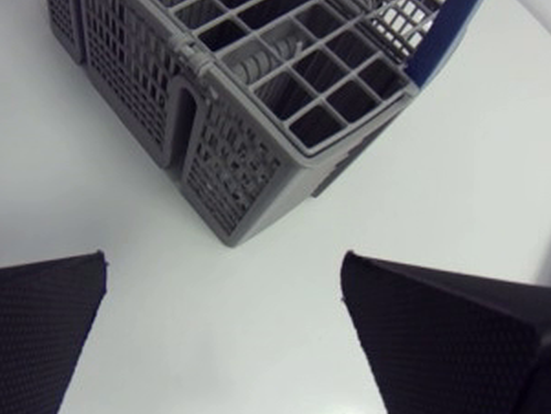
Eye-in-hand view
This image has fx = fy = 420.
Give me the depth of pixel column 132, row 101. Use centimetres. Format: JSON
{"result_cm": 21.1}

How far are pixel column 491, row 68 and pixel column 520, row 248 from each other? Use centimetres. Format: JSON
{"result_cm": 20.3}

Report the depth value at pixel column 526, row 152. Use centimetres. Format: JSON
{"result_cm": 36.0}

